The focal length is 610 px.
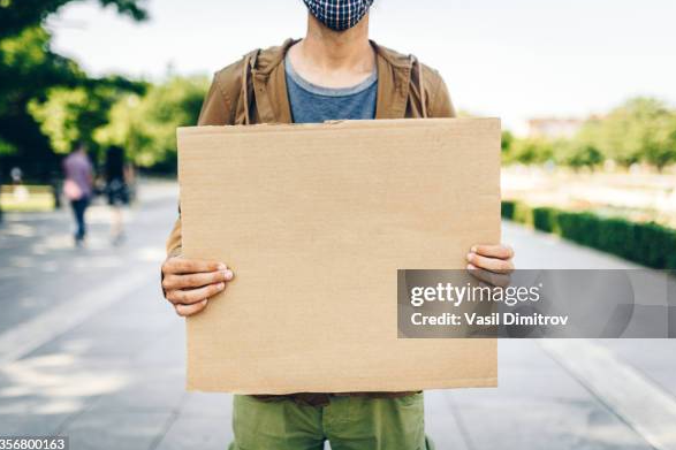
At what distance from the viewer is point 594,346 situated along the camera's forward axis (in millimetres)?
5315

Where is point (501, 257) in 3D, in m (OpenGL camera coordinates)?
(0.33, -0.07, -1.25)

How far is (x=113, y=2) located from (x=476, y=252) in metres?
7.73

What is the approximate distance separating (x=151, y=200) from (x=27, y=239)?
1564cm

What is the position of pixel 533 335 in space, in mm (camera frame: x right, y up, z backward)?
(543, -307, -1708)

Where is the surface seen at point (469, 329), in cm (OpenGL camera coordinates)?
(27, -22, -128)

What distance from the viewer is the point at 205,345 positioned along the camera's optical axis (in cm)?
128

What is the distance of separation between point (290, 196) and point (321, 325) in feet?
0.90

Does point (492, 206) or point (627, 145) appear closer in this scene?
point (492, 206)

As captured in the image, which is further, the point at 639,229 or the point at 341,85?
the point at 639,229

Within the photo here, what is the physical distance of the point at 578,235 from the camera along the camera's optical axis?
12.7 metres

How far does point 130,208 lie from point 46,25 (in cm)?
1316

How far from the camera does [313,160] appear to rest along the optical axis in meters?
1.22

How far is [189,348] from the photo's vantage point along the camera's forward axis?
1.29 meters

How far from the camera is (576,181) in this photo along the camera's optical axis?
129ft

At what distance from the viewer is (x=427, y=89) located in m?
1.55

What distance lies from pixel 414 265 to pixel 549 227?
14.6m

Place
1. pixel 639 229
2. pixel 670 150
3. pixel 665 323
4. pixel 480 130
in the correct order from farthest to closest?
pixel 670 150
pixel 639 229
pixel 665 323
pixel 480 130

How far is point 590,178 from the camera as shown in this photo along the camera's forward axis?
164 feet

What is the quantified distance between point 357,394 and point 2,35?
307 inches

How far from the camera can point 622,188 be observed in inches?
1153

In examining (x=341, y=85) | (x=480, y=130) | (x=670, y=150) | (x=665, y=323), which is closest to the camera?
(x=480, y=130)

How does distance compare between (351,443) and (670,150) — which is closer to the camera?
(351,443)
